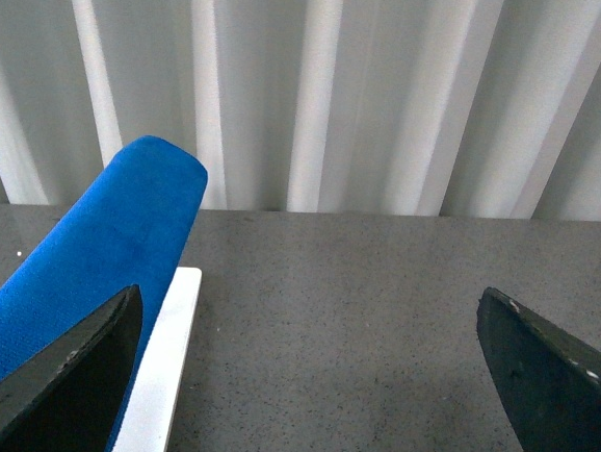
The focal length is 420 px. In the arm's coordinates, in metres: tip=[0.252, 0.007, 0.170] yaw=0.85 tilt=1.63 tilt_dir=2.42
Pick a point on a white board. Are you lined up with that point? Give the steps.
White board: pixel (170, 366)
Going straight down, the gripper lands: below the picture
Offset right in the picture ≈ -0.096 m
Offset up in the picture ≈ 0.210 m
Picture right, in the arm's axes = (cos(yaw), sin(yaw)) = (cos(0.85), sin(0.85)) = (0.660, 0.751)
Picture up, in the arm's axes = (-sin(yaw), cos(yaw)) = (-0.751, 0.660)
Move = offset right × picture right + offset up × picture up = -0.096 × (0.660, 0.751) + 0.210 × (-0.751, 0.660) = (-0.221, 0.067) m
Target = tip + move = (0.252, 0.007) + (-0.221, 0.067) = (0.031, 0.074) m
Length of the move = √((-0.221)² + 0.067²) = 0.231 m
Lined up (within 0.02 m)? 0.231 ≥ 0.02, so no
